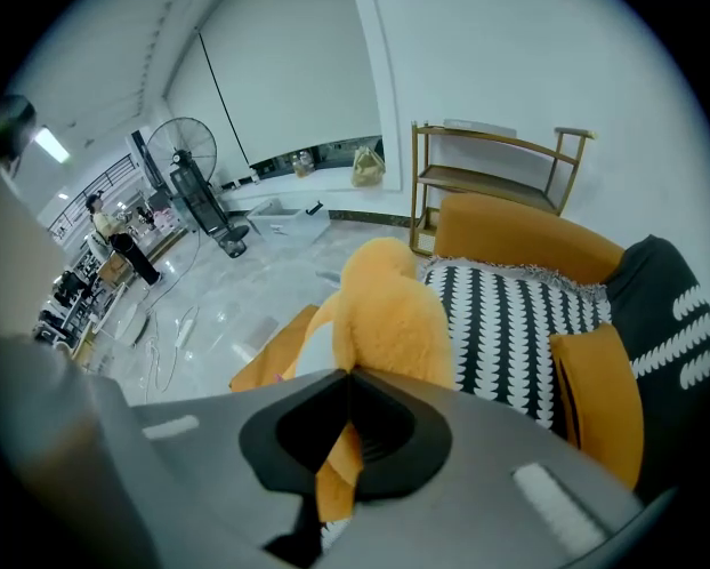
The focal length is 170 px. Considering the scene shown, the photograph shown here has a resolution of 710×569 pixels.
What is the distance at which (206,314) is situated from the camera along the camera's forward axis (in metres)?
1.003

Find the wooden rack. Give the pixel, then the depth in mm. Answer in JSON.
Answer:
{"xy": [487, 178], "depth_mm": 674}

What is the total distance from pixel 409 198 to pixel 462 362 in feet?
3.505

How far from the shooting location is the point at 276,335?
65.4 cm

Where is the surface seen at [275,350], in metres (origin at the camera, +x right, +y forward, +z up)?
(-0.305, 0.609, -0.256)

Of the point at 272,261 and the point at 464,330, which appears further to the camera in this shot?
the point at 272,261

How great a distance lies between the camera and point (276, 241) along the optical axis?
138.1cm

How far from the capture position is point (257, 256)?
1.353 meters

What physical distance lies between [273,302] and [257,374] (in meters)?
0.294

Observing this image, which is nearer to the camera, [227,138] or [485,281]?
[485,281]

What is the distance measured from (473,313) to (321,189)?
1.384 metres

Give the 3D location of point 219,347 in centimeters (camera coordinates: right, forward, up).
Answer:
(-76.2, 79.4, -36.5)

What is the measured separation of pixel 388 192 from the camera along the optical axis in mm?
1088

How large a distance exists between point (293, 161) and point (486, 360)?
179.0 cm

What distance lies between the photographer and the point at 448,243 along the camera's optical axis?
0.443m

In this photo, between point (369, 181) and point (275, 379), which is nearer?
point (275, 379)

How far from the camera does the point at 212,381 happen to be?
0.679 m

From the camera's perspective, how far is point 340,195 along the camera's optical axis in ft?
4.166
